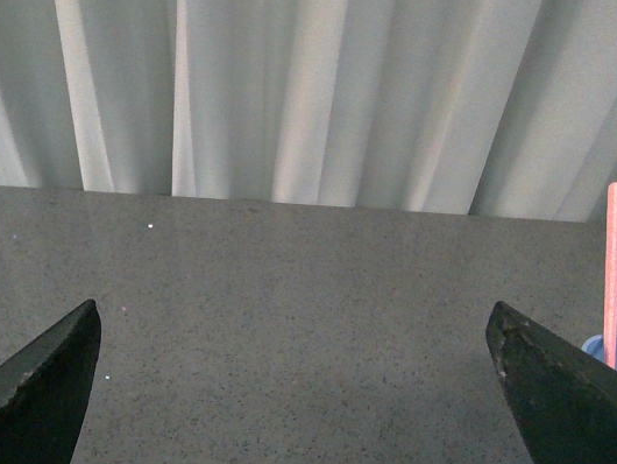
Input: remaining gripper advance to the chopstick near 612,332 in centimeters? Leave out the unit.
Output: 17.0
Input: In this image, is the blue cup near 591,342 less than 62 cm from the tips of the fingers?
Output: Yes.
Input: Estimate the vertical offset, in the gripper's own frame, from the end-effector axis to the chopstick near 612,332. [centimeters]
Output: down: 16.8
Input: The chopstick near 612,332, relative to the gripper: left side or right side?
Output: right
